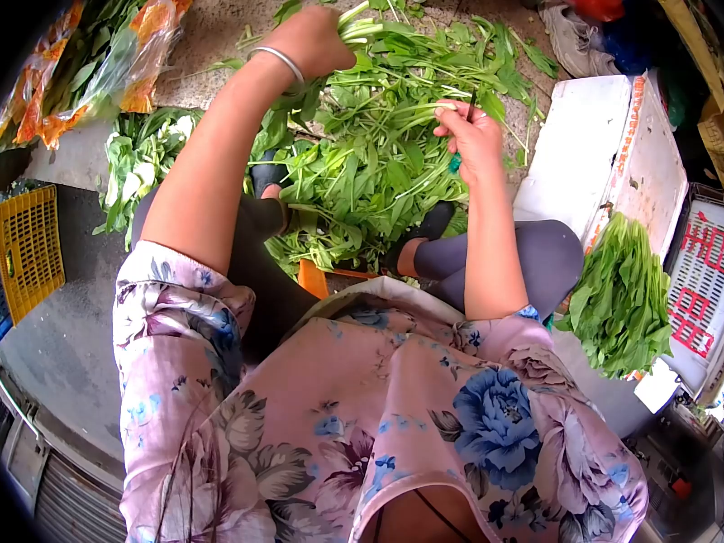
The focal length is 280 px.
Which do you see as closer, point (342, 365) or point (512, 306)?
point (342, 365)

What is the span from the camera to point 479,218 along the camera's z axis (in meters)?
0.31

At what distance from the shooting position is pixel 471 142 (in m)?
0.28

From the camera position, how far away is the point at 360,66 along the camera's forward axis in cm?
41.2

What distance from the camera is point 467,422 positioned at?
16.9cm

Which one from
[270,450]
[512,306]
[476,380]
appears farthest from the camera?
[512,306]

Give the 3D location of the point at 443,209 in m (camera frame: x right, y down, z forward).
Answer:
(0.194, -0.152, 0.643)

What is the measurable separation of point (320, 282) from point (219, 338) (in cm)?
43.2

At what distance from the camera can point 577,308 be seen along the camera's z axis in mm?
318

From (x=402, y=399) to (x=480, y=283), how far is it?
20.5 cm

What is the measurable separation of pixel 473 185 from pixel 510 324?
170 mm

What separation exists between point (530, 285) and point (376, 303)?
0.777 feet

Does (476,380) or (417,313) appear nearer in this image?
(476,380)

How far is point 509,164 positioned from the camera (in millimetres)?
528

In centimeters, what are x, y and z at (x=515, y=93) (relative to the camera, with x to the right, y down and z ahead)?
(34.6, -42.8, 48.1)

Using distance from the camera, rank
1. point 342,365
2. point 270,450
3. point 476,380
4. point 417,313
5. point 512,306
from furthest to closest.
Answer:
1. point 417,313
2. point 512,306
3. point 342,365
4. point 476,380
5. point 270,450

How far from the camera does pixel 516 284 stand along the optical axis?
0.30 m

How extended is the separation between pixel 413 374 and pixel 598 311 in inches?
13.02

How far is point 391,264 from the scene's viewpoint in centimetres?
70.1

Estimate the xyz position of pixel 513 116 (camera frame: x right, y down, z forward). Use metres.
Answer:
(0.344, -0.372, 0.510)

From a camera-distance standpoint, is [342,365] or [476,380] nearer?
[476,380]

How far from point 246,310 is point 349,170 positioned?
1.158 feet

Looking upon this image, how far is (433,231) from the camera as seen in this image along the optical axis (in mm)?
646
